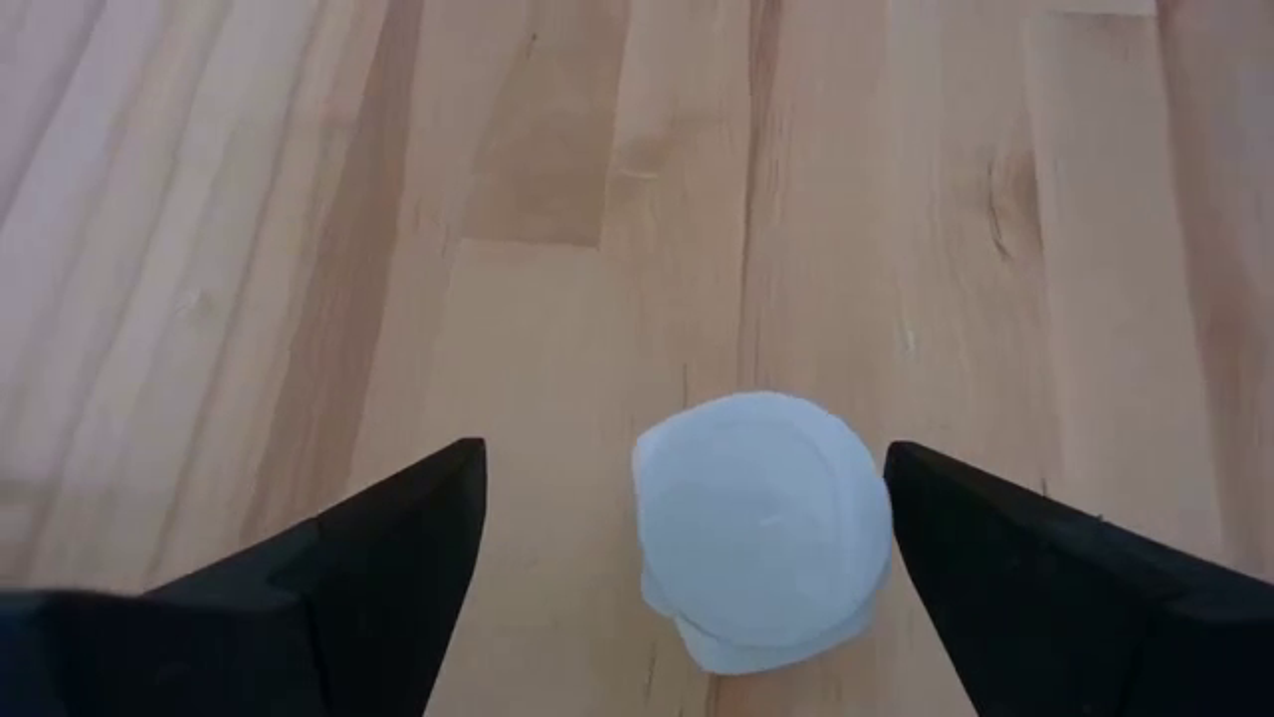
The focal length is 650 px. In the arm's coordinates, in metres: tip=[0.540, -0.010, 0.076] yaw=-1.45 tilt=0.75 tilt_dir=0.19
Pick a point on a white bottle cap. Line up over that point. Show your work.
White bottle cap: pixel (763, 522)
Where the gripper would land: (700, 477)
Error right in the image ≈ 0.009 m
Error up in the image ≈ -0.010 m
Image right, in the arm's axes = (cos(yaw), sin(yaw)) = (cos(-1.45), sin(-1.45)) = (0.121, -0.993)
Image up, in the arm's axes = (-sin(yaw), cos(yaw)) = (0.993, 0.121)
Move = error right * image right + error up * image up = 0.009 * (0.121, -0.993) + (-0.010) * (0.993, 0.121) = (-0.009, -0.010) m
Target = tip + move = (0.540, -0.010) + (-0.009, -0.010) = (0.531, -0.020) m
Length of the move = sqrt((-0.009)^2 + (-0.010)^2) = 0.013 m
Lined up already (within 0.02 m)? 0.013 < 0.02, so yes
